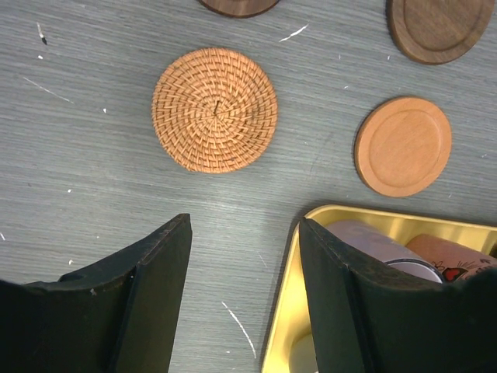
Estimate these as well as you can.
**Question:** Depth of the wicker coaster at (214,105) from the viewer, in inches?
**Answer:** The camera is 9.4 inches from the wicker coaster at (214,105).

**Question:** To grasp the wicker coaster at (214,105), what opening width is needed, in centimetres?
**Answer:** Just about 9.7 centimetres.

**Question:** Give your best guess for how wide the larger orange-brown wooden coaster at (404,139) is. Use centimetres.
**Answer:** Approximately 9.0 centimetres.

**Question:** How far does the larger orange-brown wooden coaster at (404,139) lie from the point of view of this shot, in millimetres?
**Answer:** It's roughly 266 millimetres from the lens.

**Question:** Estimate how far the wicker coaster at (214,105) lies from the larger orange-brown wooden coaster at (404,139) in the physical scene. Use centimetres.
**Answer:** Approximately 16.8 centimetres.

